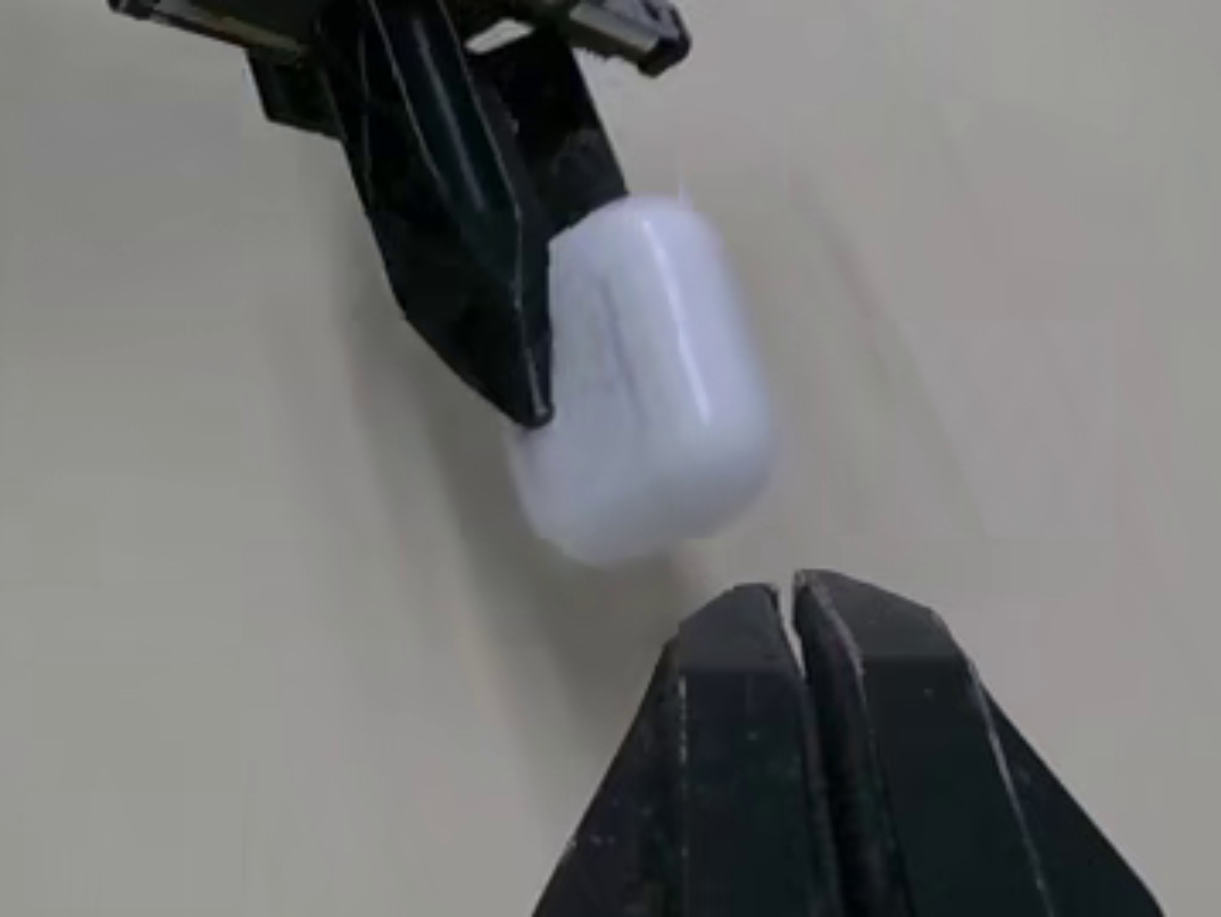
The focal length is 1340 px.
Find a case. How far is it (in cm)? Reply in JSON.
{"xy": [642, 380], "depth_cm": 19.1}
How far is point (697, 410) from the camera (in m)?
0.187
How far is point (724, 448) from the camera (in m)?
0.187
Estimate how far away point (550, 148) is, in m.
0.226
